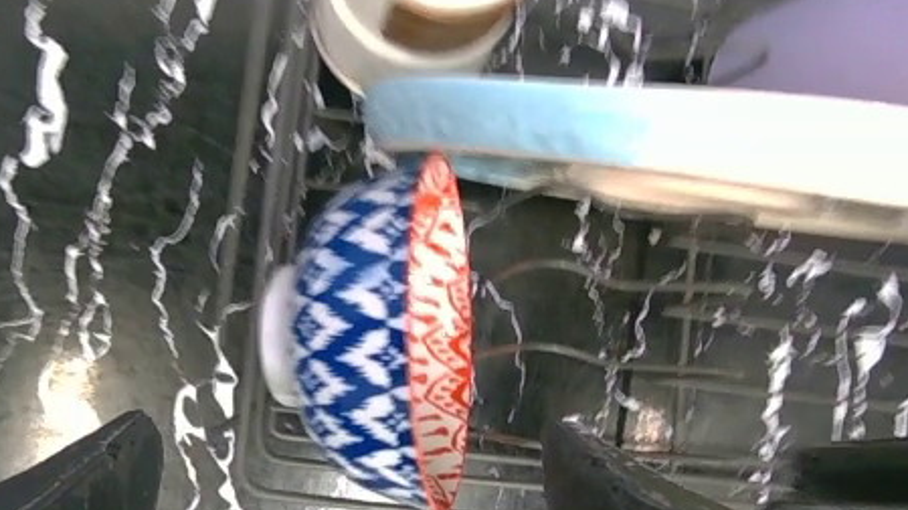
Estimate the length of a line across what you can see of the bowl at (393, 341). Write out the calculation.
True size: about 9.3 cm
Edge pixels: (362, 178), (370, 489)
Apparent size = sqrt((370 - 362)^2 + (489 - 178)^2) = 311 px
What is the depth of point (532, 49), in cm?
35.4
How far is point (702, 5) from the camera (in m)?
0.37
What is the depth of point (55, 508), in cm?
9.7
